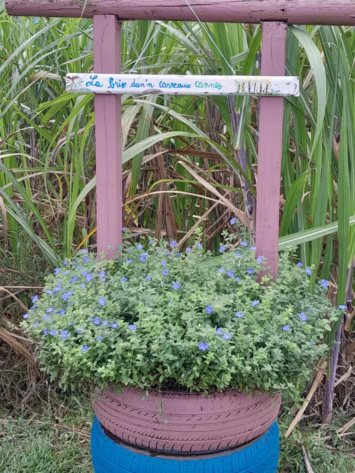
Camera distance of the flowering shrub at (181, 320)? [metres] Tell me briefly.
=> About 2.4 metres from the camera.
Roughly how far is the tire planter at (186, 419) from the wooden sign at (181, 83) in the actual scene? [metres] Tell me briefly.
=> Close to 1.1 metres.
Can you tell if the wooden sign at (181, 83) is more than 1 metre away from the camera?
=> Yes.
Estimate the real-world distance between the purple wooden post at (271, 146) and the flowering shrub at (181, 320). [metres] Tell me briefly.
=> Looks like 0.7 metres.
